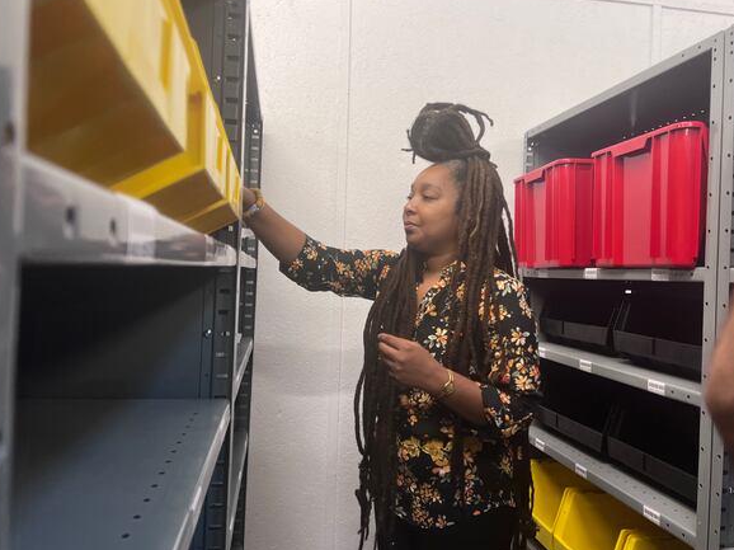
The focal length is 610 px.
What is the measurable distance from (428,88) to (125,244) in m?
2.30

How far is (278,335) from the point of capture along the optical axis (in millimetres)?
2358

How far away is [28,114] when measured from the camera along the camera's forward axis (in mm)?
315

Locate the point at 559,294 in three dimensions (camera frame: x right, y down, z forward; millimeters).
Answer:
(747, 74, 2376)

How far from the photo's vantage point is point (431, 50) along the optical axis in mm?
2472

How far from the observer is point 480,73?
251cm

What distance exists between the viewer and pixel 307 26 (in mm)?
2384

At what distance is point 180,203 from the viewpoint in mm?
677

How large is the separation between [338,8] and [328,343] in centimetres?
132

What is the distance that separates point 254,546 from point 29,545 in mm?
1903

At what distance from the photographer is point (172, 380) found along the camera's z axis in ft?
3.73

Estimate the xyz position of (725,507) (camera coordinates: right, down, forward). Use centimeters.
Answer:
(80, 52, 137)

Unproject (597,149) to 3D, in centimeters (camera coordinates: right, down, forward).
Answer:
(91, -50, 241)

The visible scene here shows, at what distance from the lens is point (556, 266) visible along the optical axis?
6.79 ft

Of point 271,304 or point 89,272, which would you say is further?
point 271,304

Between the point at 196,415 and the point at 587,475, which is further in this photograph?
the point at 587,475

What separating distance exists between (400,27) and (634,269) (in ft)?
4.54

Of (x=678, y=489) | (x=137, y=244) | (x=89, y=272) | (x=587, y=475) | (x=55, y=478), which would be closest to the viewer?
(x=137, y=244)

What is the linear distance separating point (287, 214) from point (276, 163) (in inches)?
7.9

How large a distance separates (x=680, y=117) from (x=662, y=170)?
2.00 feet

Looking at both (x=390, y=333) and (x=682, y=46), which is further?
(x=682, y=46)

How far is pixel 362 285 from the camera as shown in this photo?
1730 mm

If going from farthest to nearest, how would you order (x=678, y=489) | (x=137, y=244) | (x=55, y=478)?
(x=678, y=489), (x=55, y=478), (x=137, y=244)
